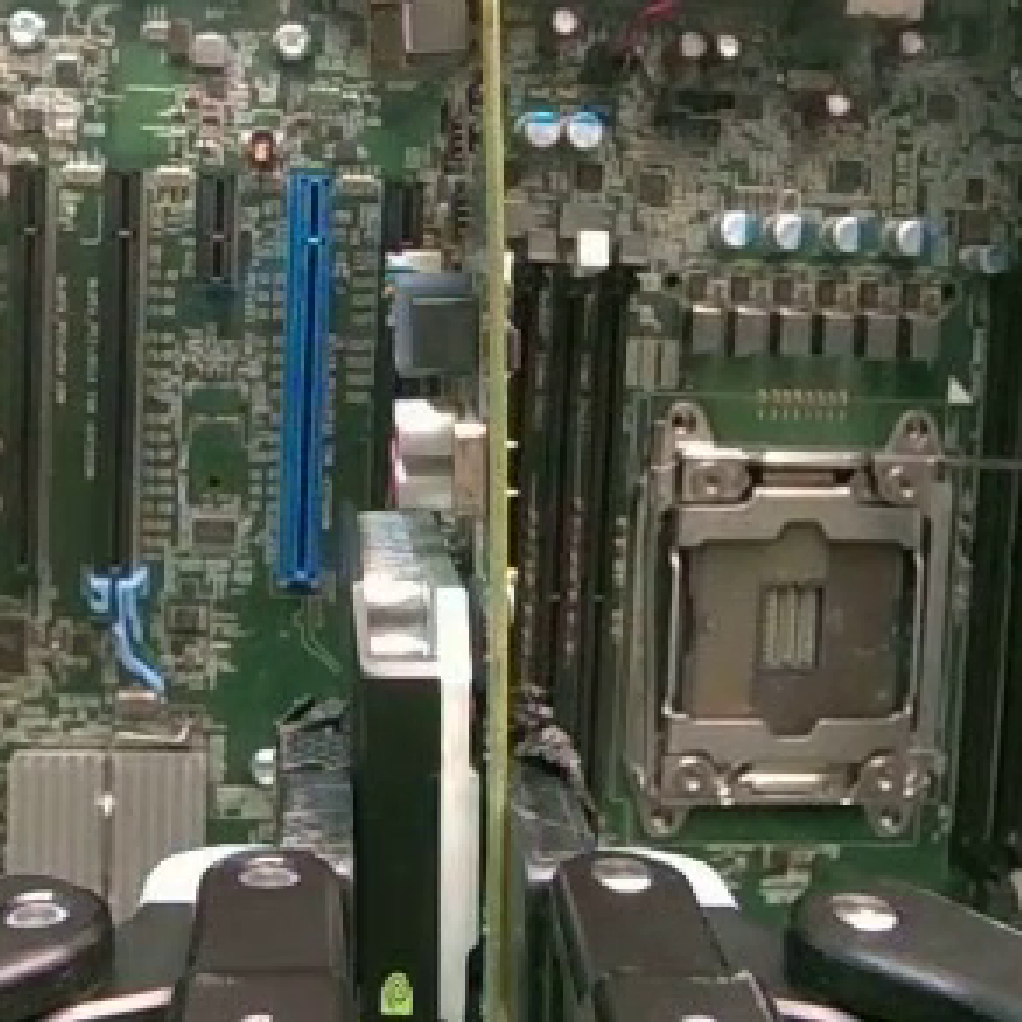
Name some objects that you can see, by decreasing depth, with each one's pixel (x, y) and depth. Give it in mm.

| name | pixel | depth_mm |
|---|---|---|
| silver CPU socket | [789, 638] | 322 |
| black RAM slot | [589, 596] | 315 |
| black RAM slot | [537, 418] | 314 |
| black RAM slot | [572, 421] | 314 |
| black RAM slot | [120, 323] | 306 |
| black RAM slot | [33, 323] | 304 |
| blue PCIe slot | [309, 194] | 303 |
| blue cable | [117, 600] | 301 |
| black RAM slot | [215, 190] | 299 |

